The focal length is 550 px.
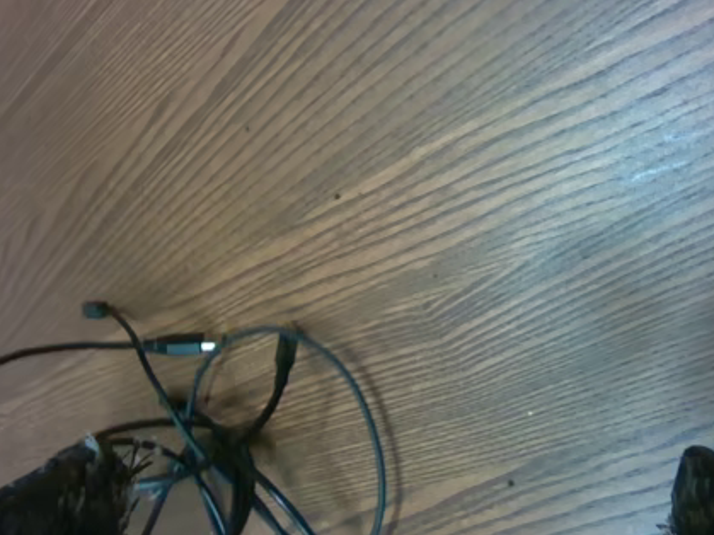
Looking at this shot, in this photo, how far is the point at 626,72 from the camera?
0.729ft

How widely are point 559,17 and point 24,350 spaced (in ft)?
1.635

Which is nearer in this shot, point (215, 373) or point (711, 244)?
point (711, 244)

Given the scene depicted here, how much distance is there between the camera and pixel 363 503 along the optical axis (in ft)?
1.057

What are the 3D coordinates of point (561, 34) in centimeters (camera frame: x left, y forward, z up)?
(-9.0, 23.5, 10.2)

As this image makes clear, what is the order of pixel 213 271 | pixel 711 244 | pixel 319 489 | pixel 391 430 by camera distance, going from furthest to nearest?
1. pixel 213 271
2. pixel 319 489
3. pixel 391 430
4. pixel 711 244

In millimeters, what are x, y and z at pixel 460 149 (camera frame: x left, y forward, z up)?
(-51, 266, 58)

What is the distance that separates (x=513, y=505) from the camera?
270 mm

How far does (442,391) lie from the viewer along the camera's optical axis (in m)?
0.286

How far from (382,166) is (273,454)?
0.195m

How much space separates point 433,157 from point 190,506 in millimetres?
307

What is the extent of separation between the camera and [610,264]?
23.3 centimetres

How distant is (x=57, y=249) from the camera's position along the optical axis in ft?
1.516

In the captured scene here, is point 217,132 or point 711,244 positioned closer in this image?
point 711,244

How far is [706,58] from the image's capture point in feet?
0.674

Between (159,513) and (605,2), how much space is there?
0.440m

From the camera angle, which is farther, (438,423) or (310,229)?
(310,229)

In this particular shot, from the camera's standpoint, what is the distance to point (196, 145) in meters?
0.364

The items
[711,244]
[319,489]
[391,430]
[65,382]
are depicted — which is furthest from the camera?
[65,382]

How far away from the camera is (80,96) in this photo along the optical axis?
0.424 meters

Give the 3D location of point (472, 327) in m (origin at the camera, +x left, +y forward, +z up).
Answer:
(-0.058, 0.273, -0.030)

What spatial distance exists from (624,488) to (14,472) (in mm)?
538

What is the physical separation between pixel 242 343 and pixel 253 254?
0.191 feet
